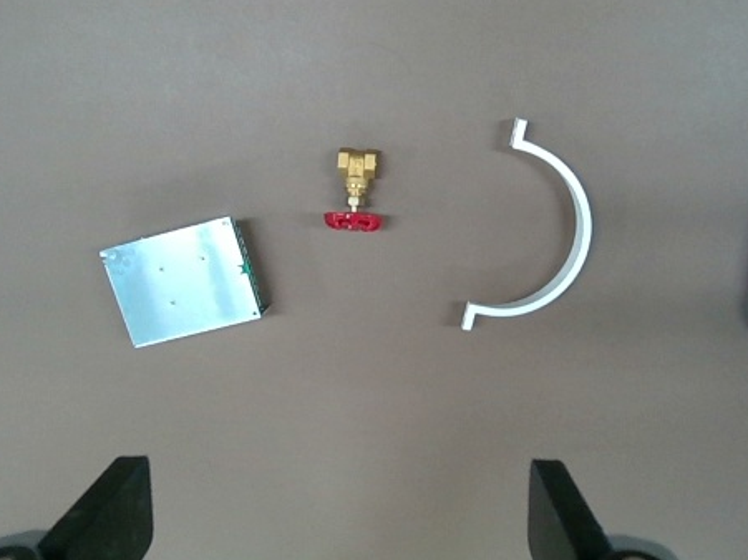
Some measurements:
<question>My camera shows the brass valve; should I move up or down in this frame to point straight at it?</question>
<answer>Shift up, then it points at the brass valve.</answer>
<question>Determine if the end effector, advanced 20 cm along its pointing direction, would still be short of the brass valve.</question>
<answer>yes</answer>
